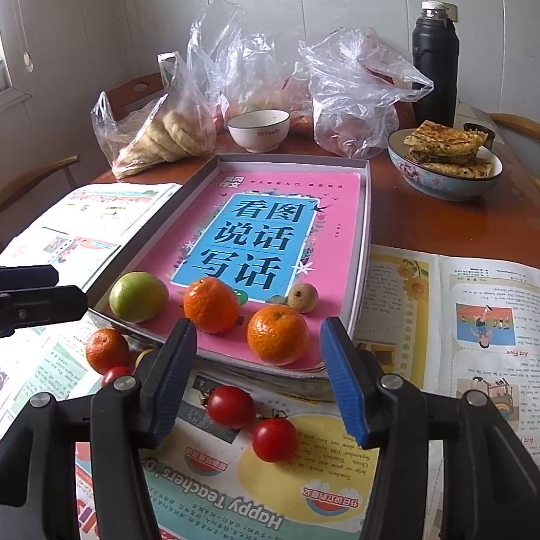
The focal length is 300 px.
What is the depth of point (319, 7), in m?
0.84
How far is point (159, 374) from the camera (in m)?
0.08
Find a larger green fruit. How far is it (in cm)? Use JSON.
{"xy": [137, 296], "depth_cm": 22.3}
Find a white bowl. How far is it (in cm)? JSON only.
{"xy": [259, 130], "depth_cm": 47.1}
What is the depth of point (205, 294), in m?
0.21
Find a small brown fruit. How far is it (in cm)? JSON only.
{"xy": [303, 296], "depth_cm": 22.1}
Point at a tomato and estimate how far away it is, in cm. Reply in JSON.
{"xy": [229, 406], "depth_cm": 16.7}
